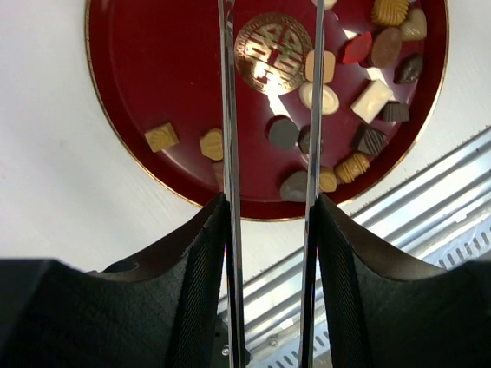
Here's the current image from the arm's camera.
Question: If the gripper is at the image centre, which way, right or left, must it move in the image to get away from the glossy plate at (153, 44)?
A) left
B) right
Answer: B)

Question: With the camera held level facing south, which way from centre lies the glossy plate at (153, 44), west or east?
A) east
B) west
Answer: A)

